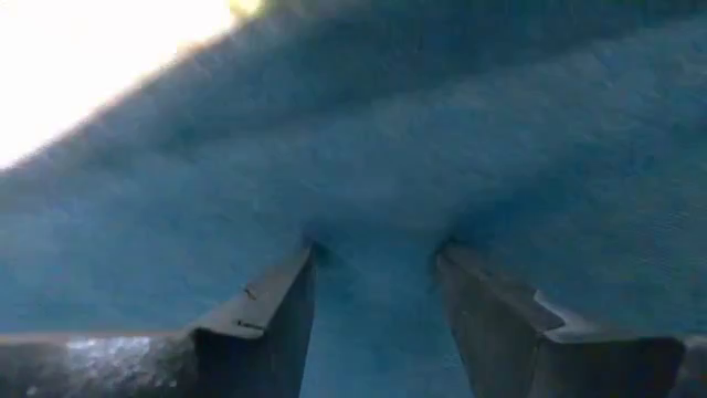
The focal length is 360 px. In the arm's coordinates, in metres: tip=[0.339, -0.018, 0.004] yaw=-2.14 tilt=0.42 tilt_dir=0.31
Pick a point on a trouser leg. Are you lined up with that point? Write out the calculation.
Trouser leg: at (376, 289)
Spot straight below the gripper: (386, 258)
Offset right in the image ≈ -0.004 m
Offset up in the image ≈ -0.011 m
Image right, in the arm's axes = (cos(yaw), sin(yaw)) = (cos(-2.14), sin(-2.14)) = (-0.539, -0.842)
Image up, in the arm's axes = (-sin(yaw), cos(yaw)) = (0.842, -0.539)
Move = offset right · image right + offset up · image up = -0.004 · (-0.539, -0.842) + (-0.011) · (0.842, -0.539) = (-0.007, 0.009) m
Goal = tip + move = (0.339, -0.018) + (-0.007, 0.009) = (0.332, -0.009) m
Length of the move = √((-0.007)² + 0.009²) = 0.011 m
Lined up (within 0.02 m)? 0.011 < 0.02, so yes
